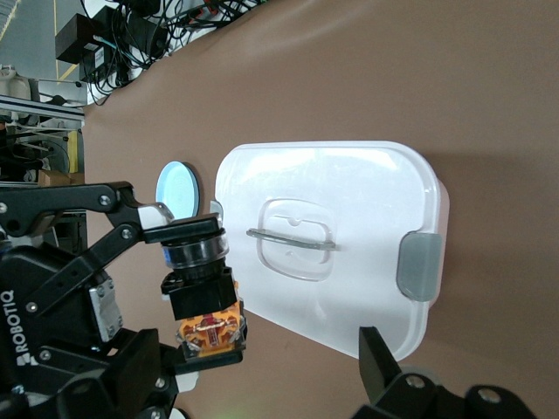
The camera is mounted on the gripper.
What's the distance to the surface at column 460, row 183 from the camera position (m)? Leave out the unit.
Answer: 0.44
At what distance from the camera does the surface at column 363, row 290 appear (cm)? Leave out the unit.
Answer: 36
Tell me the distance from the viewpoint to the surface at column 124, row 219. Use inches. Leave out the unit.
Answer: 7
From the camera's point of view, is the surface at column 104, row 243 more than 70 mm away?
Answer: Yes.
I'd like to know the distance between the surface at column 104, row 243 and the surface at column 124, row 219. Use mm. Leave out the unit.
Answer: 15
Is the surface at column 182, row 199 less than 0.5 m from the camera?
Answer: No.
